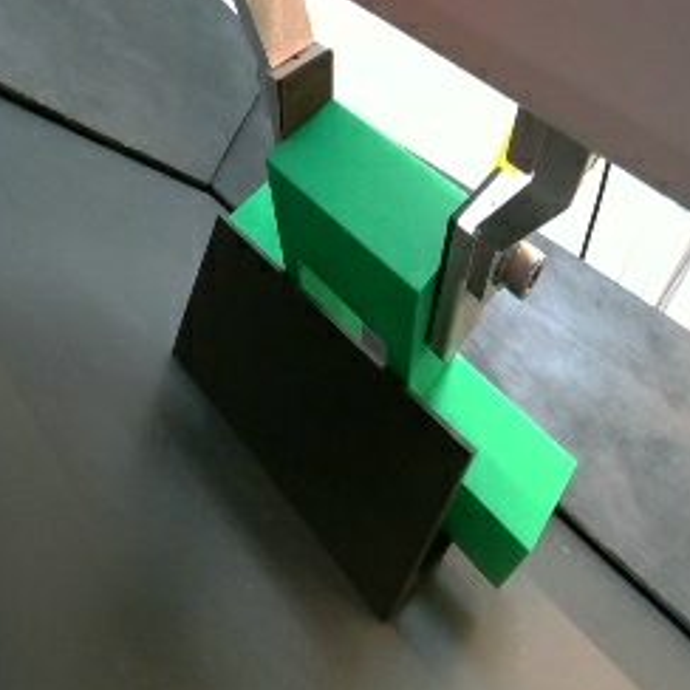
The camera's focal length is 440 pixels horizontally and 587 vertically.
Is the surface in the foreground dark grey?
Yes, the surface in the foreground is dark grey.

Estimate how far from the lens the surface at 125,182 is.
approximately 348 mm

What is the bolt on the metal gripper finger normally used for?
It is normally used to fasten parts together.

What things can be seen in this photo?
A green block-shaped part, a dark flat-sided holder, two gripper fingers and a dark grey surface are in view.

Compute the depth of the dark fixture located at 306,431 in camera coordinates.
approximately 154 mm

